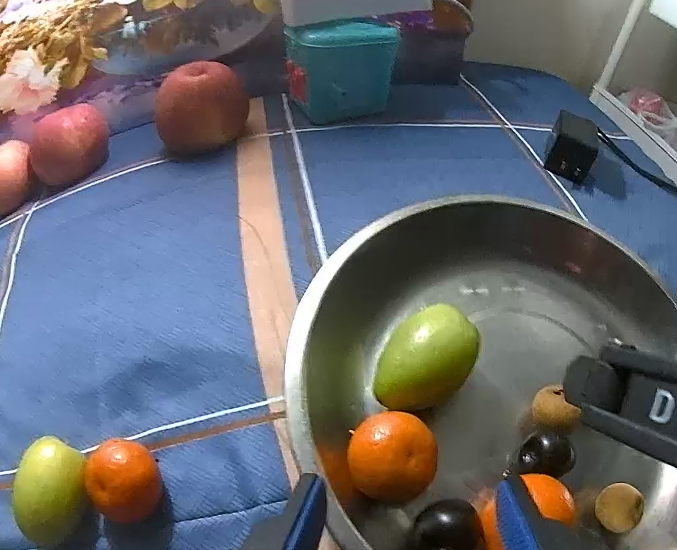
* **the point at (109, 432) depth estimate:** 0.173 m.
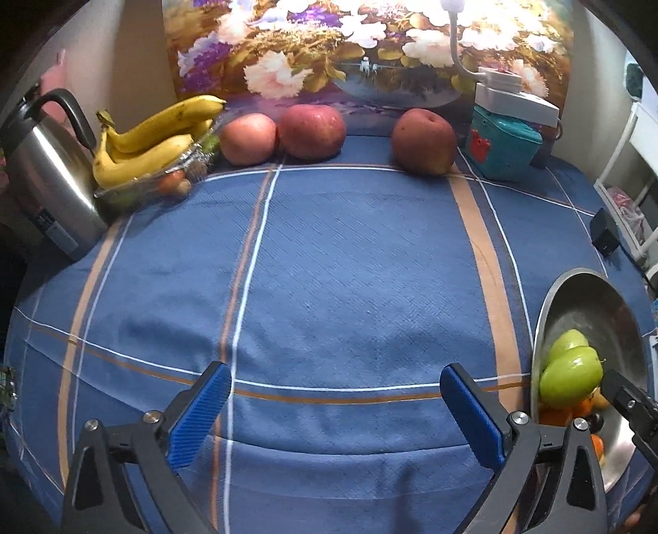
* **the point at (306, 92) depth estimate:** 0.250 m.
